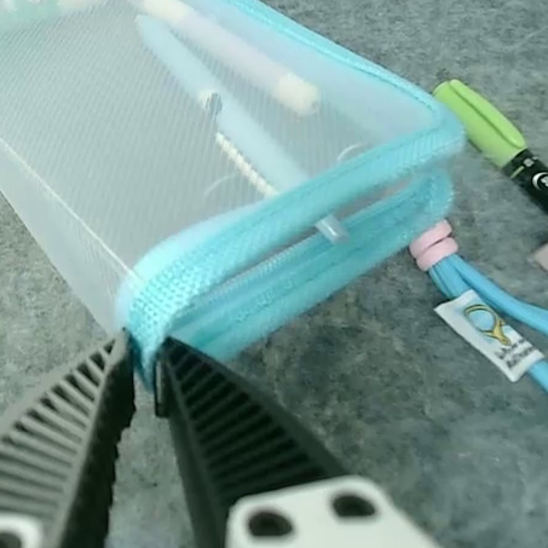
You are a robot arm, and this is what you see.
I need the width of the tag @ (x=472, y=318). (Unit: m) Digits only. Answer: 0.012
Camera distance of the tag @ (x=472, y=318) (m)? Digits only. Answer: 0.167
